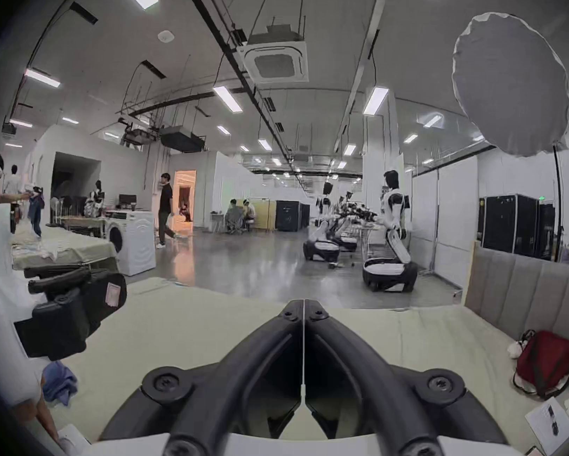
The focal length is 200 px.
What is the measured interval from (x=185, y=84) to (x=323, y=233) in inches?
246.53

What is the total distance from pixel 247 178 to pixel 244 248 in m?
4.515

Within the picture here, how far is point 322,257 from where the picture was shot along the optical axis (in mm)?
3665

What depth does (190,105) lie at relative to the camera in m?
6.645

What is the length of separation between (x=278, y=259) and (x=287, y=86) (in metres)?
5.640

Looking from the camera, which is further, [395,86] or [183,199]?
[183,199]

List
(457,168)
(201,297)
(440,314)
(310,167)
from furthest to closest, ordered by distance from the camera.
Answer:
(310,167)
(457,168)
(201,297)
(440,314)

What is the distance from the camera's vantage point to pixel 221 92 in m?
3.471

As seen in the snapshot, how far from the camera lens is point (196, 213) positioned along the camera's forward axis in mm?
7109

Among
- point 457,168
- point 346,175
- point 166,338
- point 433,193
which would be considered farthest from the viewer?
point 346,175

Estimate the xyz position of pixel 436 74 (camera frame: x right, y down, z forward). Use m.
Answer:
(4.141, -4.304, 3.275)

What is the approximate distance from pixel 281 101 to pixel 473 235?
7.337 meters

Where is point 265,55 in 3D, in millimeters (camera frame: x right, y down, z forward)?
(-356, -2543, 2221)

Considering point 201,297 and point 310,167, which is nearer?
point 201,297

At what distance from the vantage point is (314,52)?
3.772 metres

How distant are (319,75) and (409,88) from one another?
2958 millimetres

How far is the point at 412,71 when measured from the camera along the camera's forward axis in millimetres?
3549

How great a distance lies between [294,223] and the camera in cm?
789.4

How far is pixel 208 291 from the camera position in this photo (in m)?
1.085

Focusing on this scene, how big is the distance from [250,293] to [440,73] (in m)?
6.903

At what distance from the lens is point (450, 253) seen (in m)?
2.184

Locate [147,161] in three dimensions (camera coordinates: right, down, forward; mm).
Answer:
(-5455, -2490, 6434)

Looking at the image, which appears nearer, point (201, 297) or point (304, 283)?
point (201, 297)
